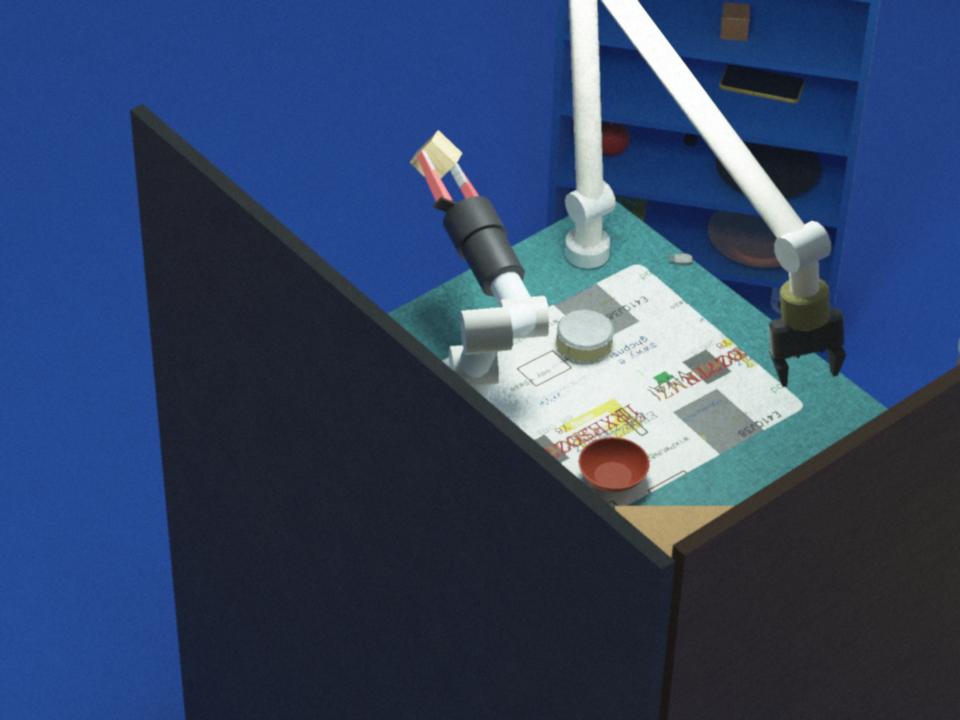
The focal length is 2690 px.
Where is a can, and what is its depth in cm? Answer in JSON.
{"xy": [584, 336], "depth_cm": 398.5}
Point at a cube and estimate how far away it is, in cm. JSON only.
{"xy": [438, 154], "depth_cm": 399.8}
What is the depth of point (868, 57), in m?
4.852
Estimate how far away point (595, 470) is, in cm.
383.0
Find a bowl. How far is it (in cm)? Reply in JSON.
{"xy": [613, 463], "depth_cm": 384.1}
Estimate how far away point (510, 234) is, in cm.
564.0
